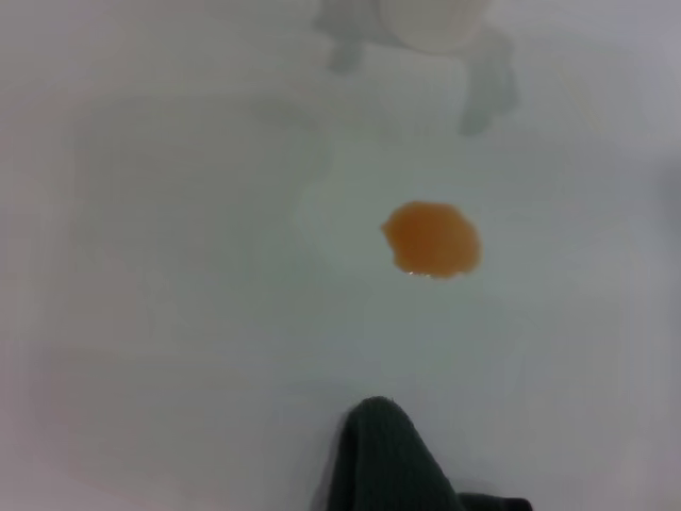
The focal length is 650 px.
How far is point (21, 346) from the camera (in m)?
0.22
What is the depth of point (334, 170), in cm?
27.8
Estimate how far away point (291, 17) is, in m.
0.32
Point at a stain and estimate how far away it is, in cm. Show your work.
Location: (433, 240)
Opposite edges: (386, 239), (478, 239)
Size in pixels = 478 - 386 = 92 px
True size ≈ 4.0 cm
Depth = focal length × true size / size in pixels = 650 × 4.0 / 92 = 28.3 cm
